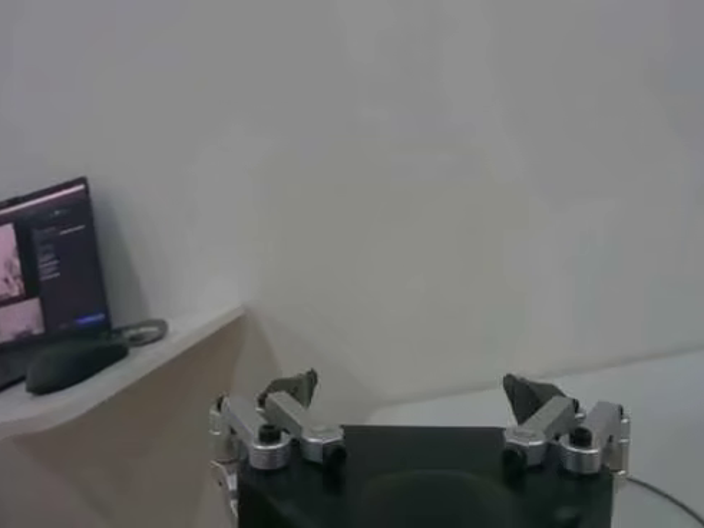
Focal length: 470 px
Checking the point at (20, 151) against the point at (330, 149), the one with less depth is the point at (330, 149).
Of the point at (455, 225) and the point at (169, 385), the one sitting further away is the point at (169, 385).
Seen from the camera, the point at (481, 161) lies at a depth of 62.1 cm.
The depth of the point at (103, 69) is 75.2 cm.
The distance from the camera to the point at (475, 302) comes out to 66.1 cm.
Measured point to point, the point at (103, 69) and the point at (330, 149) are 38.0 cm apart.
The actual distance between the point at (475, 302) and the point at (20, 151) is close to 78.0 cm.
